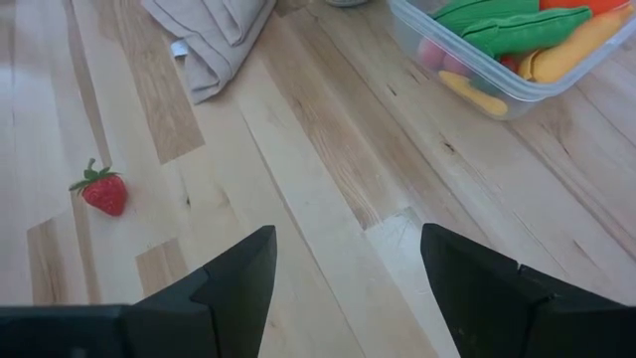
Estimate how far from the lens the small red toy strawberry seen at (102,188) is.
27.0 centimeters.

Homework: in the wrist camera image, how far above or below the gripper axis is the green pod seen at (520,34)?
7.6 centimeters up.

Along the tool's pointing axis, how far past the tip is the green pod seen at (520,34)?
19.0 centimeters.

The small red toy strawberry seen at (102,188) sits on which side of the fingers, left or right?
Left.

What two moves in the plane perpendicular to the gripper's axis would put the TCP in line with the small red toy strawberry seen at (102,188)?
19.4 centimeters left, then 4.5 centimeters down.

